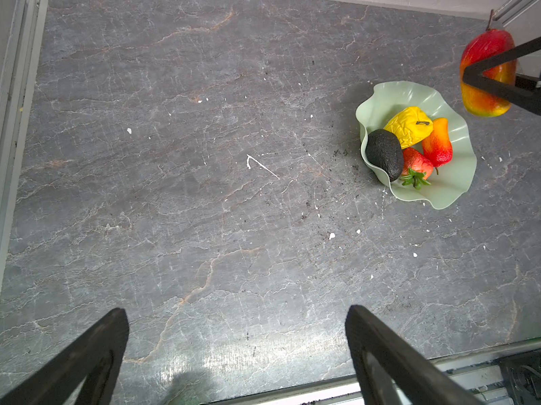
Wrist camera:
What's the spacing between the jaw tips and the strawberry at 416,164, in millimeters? 448mm.
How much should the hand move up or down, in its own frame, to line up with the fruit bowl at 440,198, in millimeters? 83mm down.
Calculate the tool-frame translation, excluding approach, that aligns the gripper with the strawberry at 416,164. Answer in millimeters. 314mm to the right, 45mm down.
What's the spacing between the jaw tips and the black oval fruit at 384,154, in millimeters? 408mm.
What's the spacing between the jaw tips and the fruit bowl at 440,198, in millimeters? 438mm.
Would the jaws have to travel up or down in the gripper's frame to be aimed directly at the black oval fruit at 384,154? Down.
